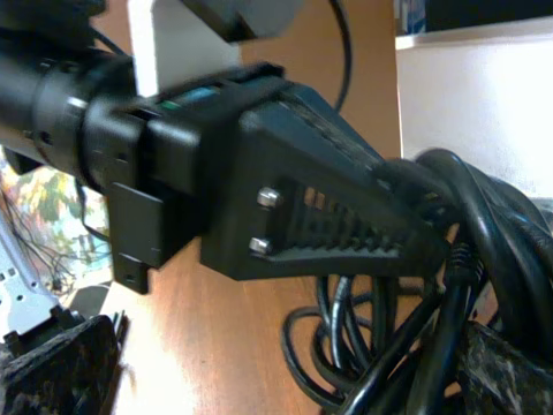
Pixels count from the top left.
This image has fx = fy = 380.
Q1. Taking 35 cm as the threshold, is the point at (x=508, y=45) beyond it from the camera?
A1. Yes

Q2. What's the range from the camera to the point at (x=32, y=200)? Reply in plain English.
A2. The point at (x=32, y=200) sits 248.3 cm from the camera.

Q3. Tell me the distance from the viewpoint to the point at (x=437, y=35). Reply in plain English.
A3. In this image, the depth of the point at (x=437, y=35) is roughly 85.5 cm.

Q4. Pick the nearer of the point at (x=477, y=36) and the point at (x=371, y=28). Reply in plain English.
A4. Of the point at (x=477, y=36) and the point at (x=371, y=28), the camera is closer to the point at (x=477, y=36).

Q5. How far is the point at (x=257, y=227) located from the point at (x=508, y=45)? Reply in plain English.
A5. A straight line from the point at (x=257, y=227) to the point at (x=508, y=45) would be 69.6 cm long.

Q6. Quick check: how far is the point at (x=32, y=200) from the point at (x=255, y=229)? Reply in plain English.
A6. Between the point at (x=32, y=200) and the point at (x=255, y=229), the distance is 283.7 cm.

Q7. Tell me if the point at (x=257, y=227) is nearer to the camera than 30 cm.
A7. Yes

